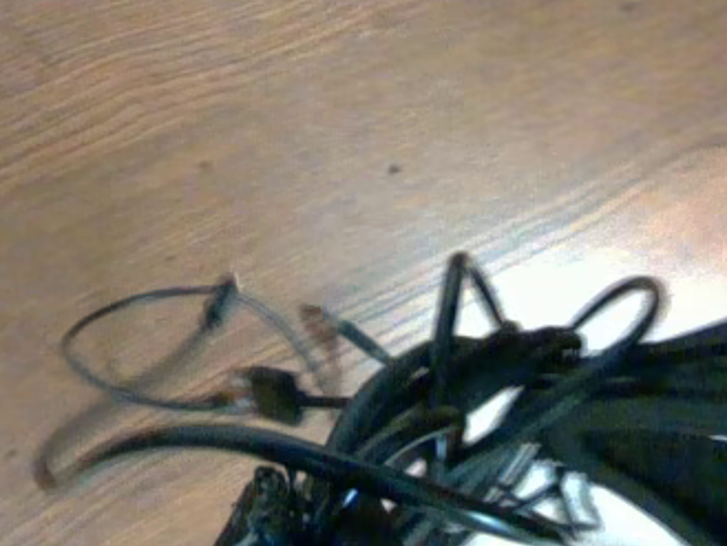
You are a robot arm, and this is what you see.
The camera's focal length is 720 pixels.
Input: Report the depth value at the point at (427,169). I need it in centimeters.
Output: 43.6
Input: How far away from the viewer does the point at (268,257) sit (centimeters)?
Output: 39.7
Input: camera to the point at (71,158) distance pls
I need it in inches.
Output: 14.1
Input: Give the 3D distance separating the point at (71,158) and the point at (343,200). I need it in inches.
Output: 5.9
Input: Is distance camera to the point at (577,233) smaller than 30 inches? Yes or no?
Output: Yes.
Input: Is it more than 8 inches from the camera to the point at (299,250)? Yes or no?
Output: Yes.
